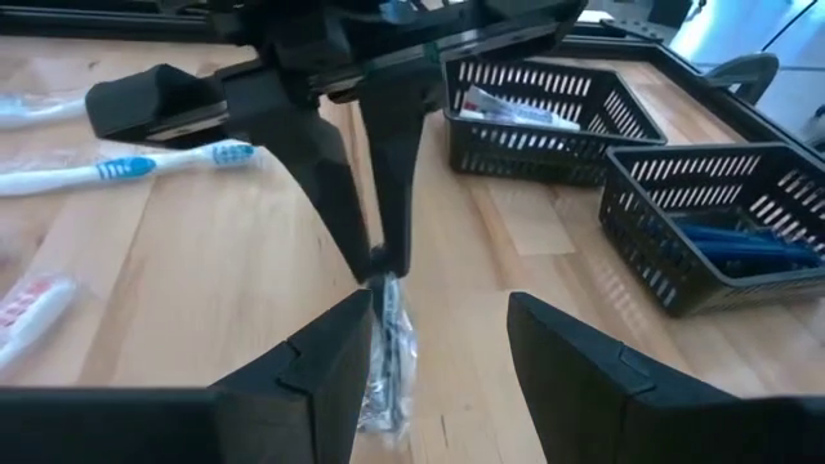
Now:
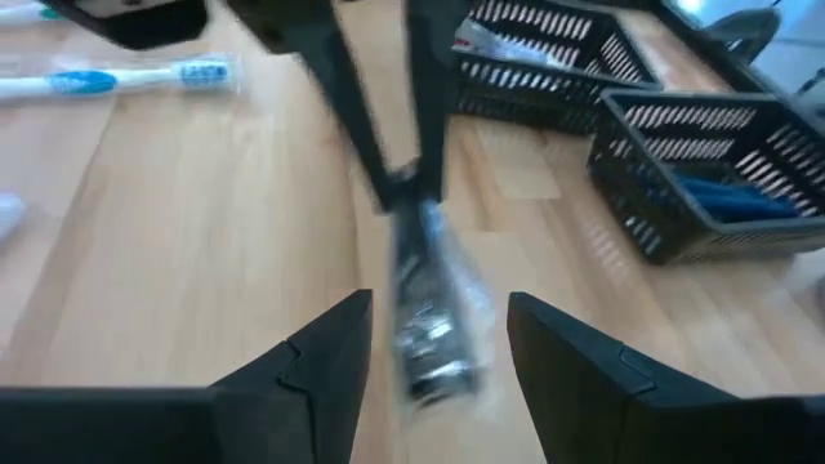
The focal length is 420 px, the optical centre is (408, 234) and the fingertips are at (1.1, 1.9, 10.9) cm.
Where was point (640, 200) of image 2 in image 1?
[651, 252]
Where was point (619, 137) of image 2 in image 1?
[627, 190]
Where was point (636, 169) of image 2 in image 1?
[646, 221]
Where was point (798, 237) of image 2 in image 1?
[817, 284]
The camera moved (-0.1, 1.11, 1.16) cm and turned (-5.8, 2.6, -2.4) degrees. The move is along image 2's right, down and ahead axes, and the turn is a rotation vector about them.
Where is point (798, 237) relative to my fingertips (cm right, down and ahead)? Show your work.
Same point in image 1: (817, 284)
Lens distortion: small
Without the rotation = (817, 284) rotated by (5.8, -2.6, 2.4) degrees = (777, 256)
Disparity in x = 777 - 798 = -21 px
Pixels from centre = 777 - 408 = 369 px
Depth = (focal length * move right - pixels from centre * move ahead) / disparity = (420 * (-0.1) - 369 * 1.16) / (-21) = (-42 - 428.04) / (-21) = -470.04 / (-21) = 22.4 cm
Right of the camera ~ 21.1 cm
Down from the camera ~ 0.2 cm
Offset = (right, down, depth) - fingertips = (21.1, 0.2, 22.4) - (1.1, 1.9, 10.9) = (20.0, -1.7, 11.5) cm
Between the fingers? no
